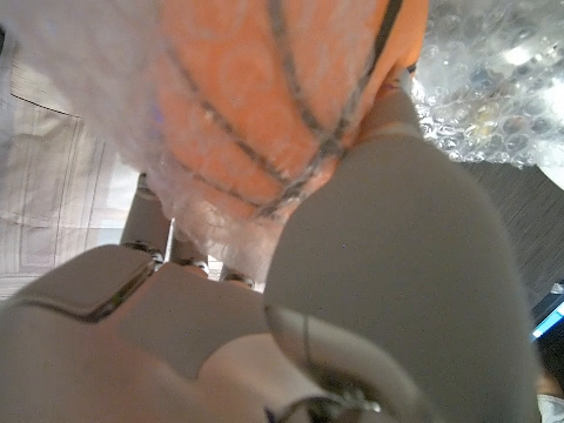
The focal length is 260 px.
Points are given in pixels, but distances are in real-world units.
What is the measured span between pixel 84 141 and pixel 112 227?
0.570 ft

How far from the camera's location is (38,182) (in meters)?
0.431

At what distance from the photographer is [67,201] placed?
18.09 inches

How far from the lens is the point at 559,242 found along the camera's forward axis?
5.537 ft

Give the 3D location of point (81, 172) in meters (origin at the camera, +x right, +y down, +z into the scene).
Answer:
(-0.382, -0.070, 0.454)

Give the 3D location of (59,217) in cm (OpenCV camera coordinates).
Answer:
(-44.2, 1.2, 46.5)

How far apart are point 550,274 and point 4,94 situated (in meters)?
2.475

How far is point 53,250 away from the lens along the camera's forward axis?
1.607 feet

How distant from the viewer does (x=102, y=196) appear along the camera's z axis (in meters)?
0.486

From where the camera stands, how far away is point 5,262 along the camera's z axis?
45.3 centimetres

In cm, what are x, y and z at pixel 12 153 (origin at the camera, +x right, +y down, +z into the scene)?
(-48.1, -9.6, 41.0)

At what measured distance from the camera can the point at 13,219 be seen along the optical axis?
431mm

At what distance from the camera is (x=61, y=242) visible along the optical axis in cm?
49.1

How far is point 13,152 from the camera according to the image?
411mm
